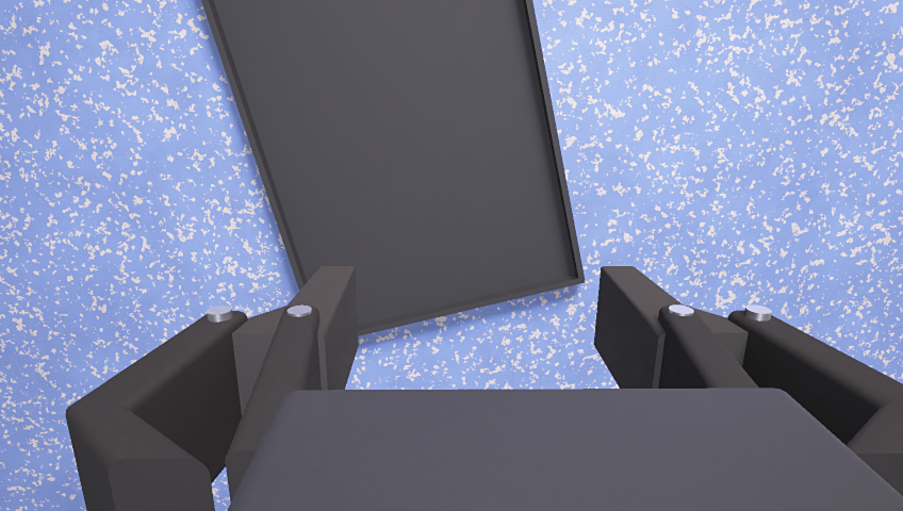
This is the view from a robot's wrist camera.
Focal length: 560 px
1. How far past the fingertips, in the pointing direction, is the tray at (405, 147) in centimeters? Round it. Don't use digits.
Twenty-six centimetres
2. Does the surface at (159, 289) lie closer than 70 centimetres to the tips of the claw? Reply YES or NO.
YES
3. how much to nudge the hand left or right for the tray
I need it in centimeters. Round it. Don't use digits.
Three centimetres left
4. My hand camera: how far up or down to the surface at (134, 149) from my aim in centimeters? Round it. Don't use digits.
One centimetre up
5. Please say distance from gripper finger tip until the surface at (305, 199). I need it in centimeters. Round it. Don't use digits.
Twenty-eight centimetres
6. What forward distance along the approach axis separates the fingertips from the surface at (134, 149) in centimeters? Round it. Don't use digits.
Twenty-seven centimetres
